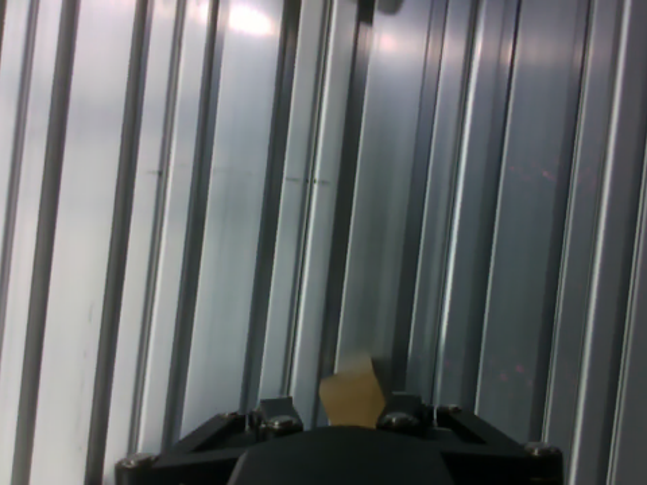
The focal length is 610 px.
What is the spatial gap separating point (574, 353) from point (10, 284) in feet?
1.020

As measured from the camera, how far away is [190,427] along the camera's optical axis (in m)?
0.339

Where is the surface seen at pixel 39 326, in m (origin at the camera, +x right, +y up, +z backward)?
(-0.154, -0.046, -0.342)

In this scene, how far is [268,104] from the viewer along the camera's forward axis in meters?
0.334

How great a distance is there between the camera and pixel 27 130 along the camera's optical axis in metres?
0.339

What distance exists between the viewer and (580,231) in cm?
32.8

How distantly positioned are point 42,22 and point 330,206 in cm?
18.5

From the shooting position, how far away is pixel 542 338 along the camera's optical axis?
1.084ft

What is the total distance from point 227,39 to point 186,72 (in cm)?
2.8

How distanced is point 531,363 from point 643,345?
62 mm

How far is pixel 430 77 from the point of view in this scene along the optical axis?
333 mm

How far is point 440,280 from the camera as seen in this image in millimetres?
333

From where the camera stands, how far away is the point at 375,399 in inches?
12.19

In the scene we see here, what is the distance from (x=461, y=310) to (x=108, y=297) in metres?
0.194

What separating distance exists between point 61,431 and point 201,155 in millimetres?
169

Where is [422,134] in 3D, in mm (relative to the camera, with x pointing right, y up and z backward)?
(54, 60, -332)

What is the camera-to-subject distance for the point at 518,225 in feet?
1.082

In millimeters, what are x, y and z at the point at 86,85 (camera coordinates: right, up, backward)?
(-128, 85, -337)
